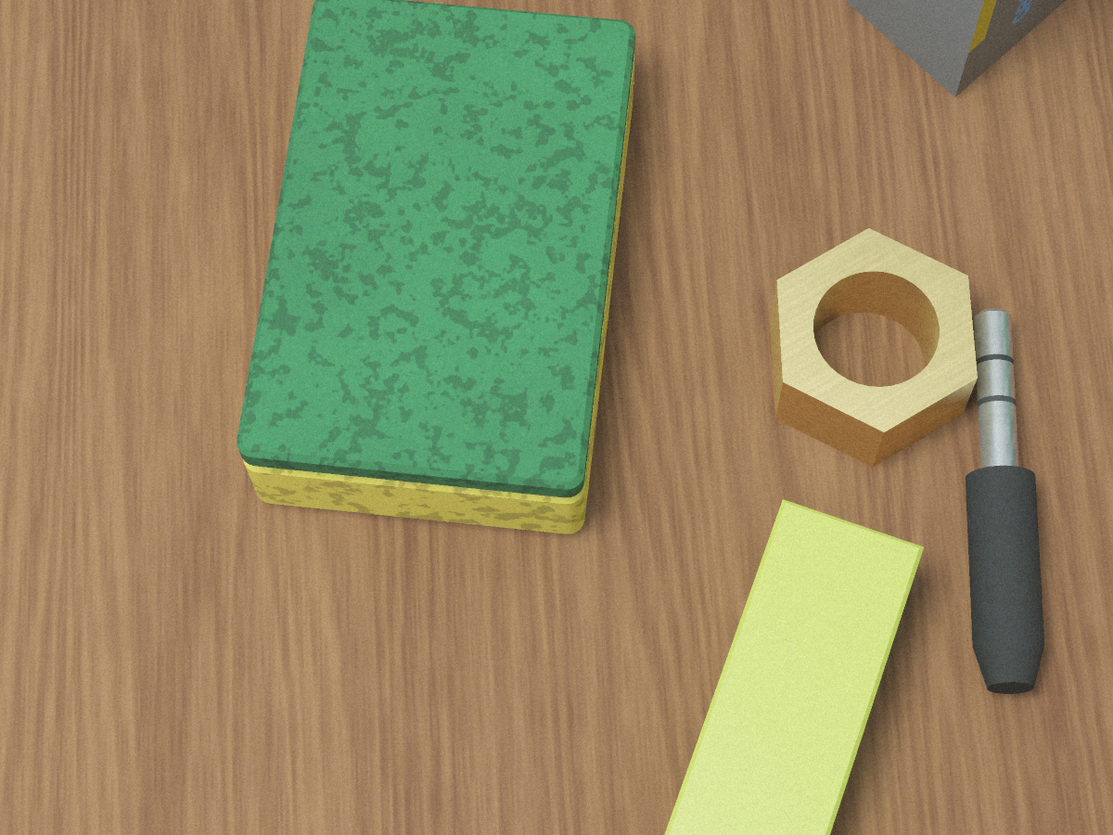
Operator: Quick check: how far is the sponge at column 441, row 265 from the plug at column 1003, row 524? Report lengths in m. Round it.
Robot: 0.10 metres.
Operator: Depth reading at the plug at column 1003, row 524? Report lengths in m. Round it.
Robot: 0.38 metres.
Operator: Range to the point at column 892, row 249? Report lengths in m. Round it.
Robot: 0.39 metres.
